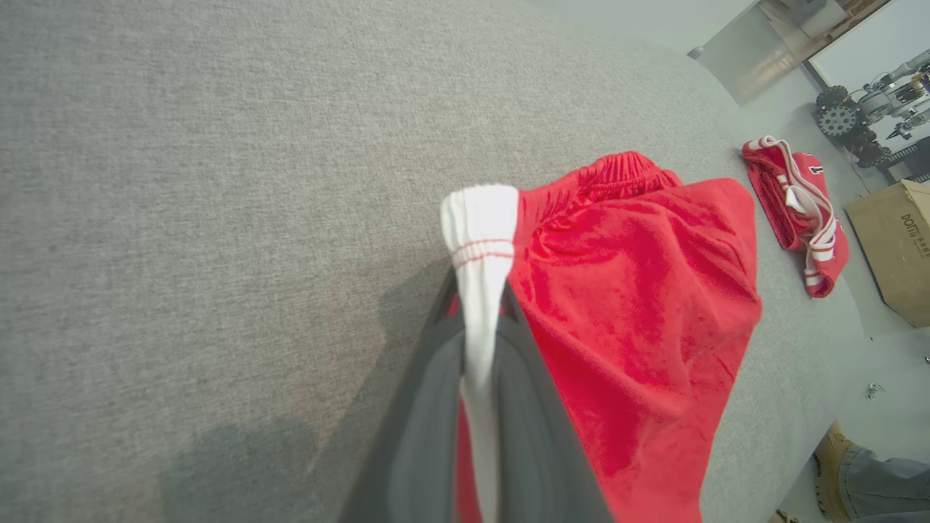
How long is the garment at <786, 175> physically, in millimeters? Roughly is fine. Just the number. 158
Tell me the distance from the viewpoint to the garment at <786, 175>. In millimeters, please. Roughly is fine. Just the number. 359
